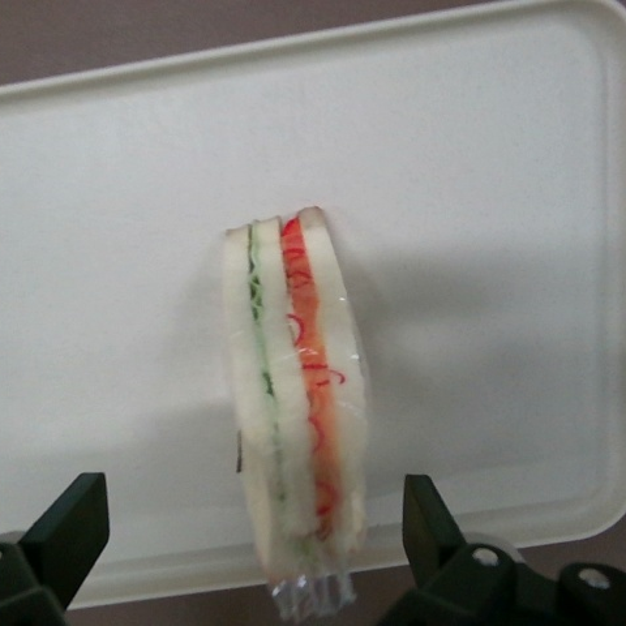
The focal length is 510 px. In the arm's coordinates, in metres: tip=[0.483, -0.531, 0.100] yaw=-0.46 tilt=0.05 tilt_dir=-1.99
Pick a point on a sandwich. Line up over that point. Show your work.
Sandwich: pixel (296, 417)
Where the gripper would land: (261, 462)
Gap right in the image ~ 0.013 m
Gap up in the image ~ 0.013 m
Image right, in the arm's axes = (cos(yaw), sin(yaw)) = (cos(-0.46), sin(-0.46)) = (0.896, -0.444)
Image up, in the arm's axes = (-sin(yaw), cos(yaw)) = (0.444, 0.896)
Move = gap right * image right + gap up * image up = 0.013 * (0.896, -0.444) + 0.013 * (0.444, 0.896) = (0.017, 0.006) m
Target = tip + move = (0.483, -0.531) + (0.017, 0.006) = (0.500, -0.525) m
Length of the move = sqrt(0.017**2 + 0.006**2) = 0.018 m
Lined up before moving (within 0.02 m)? 0.018 < 0.02, so yes
